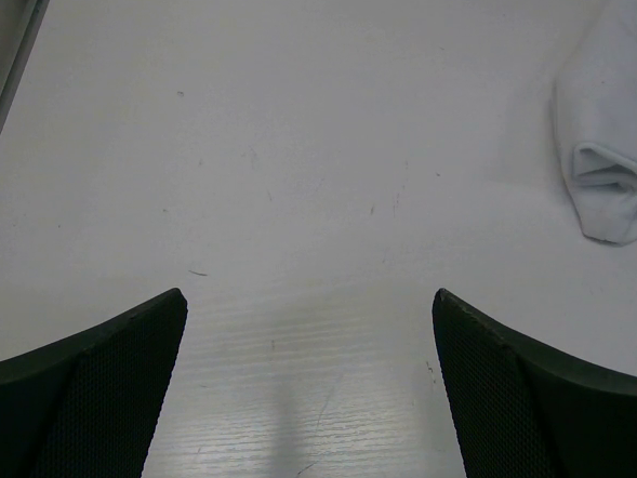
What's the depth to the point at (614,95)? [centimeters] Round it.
I'd say 24 cm.
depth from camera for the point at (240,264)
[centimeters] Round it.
26 cm.
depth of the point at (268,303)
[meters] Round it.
Approximately 0.24 m.
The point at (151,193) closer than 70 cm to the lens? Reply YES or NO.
YES
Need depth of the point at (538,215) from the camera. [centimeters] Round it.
24 cm or so.
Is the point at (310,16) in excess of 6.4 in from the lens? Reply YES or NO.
YES
